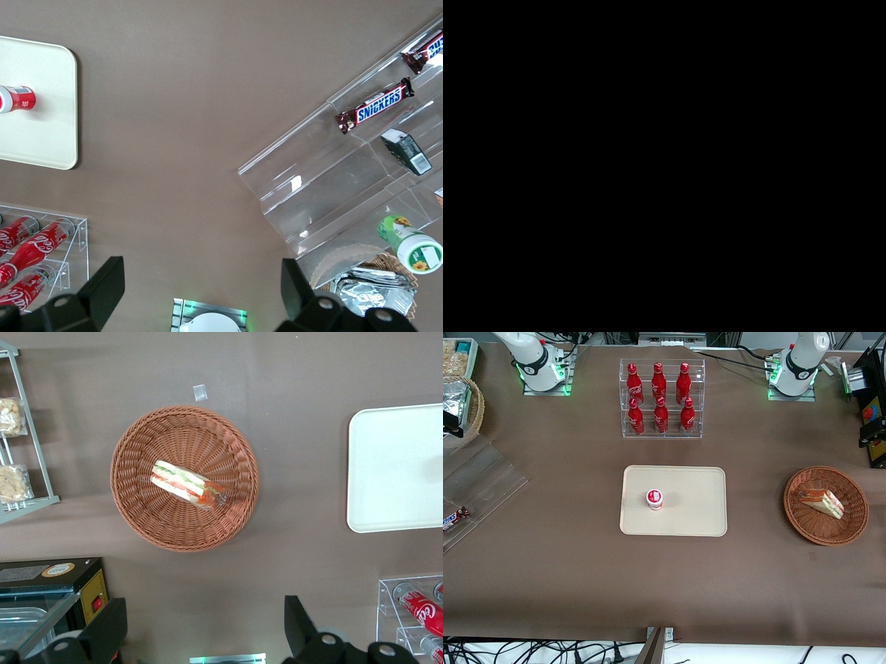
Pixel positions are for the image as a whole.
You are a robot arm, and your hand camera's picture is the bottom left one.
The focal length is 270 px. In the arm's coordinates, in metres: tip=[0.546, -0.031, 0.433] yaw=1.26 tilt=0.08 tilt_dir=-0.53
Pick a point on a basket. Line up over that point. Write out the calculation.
Basket: pixel (138, 512)
Spot straight below the gripper: (220, 478)
Gap right in the picture: about -0.174 m
Gap up in the picture: about -0.070 m
Picture right, in the arm's axes = (cos(yaw), sin(yaw)) = (cos(1.26), sin(1.26)) = (0.306, 0.952)
Picture up, in the arm's axes = (-sin(yaw), cos(yaw)) = (-0.952, 0.306)
Move = gap right * picture right + gap up * picture up = -0.174 * (0.306, 0.952) + (-0.070) * (-0.952, 0.306) = (0.013, -0.187) m
Target = tip + move = (0.546, -0.031) + (0.013, -0.187) = (0.559, -0.218) m
Length of the move = sqrt(0.013^2 + (-0.187)^2) = 0.187 m
Lined up before the move (within 0.02 m)? 0.187 >= 0.02, so no
